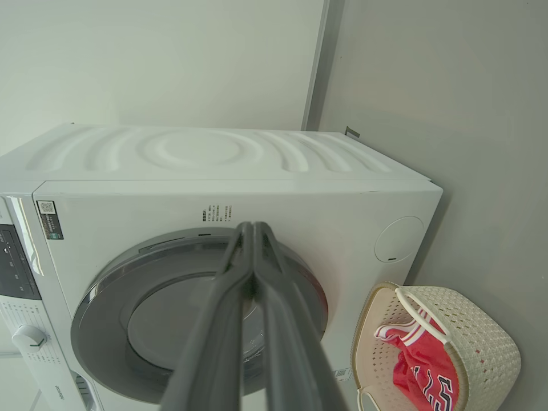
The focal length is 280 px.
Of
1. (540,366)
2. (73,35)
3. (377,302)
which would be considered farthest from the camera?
(73,35)

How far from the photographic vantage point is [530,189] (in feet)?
1.383

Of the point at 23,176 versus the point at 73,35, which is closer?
the point at 23,176

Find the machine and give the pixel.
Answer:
[197,154]

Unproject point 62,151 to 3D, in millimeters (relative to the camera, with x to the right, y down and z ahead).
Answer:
(-411, -107, 517)

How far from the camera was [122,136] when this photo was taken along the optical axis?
2.107ft

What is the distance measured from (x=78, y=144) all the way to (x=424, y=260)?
2.465 feet

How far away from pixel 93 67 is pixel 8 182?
1.927ft

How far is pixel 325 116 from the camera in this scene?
1.090m

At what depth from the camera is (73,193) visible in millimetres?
373

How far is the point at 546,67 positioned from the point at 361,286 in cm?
41.9

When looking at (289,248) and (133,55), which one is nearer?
(289,248)

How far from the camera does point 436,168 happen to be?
1.936ft

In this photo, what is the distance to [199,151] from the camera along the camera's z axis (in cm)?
59.5

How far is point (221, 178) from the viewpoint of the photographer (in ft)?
1.563

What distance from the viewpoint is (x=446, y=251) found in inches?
21.42

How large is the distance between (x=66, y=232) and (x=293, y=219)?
1.140 ft

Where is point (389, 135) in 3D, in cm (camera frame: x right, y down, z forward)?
(28.3, -17.1, 74.5)
